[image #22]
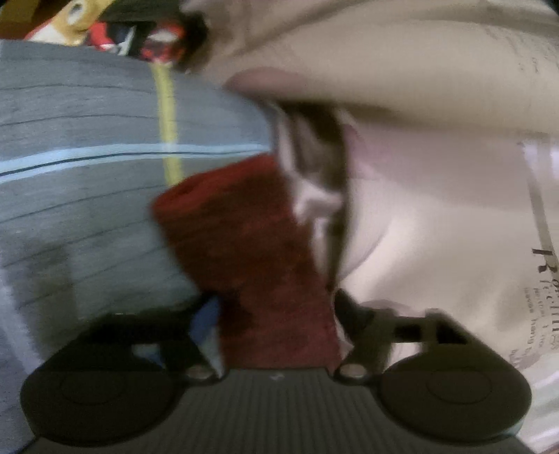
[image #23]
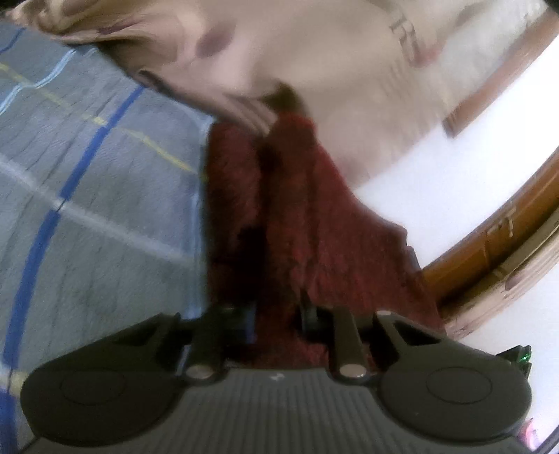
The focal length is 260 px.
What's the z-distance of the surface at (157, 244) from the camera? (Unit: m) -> 0.153 m
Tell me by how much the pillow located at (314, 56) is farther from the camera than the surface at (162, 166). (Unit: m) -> 0.115 m
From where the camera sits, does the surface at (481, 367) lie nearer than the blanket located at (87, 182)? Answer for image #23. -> yes
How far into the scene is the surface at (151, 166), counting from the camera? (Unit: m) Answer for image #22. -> 0.107 m
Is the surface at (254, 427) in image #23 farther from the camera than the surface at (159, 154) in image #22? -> no
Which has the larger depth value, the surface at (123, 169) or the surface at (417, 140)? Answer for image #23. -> the surface at (417, 140)
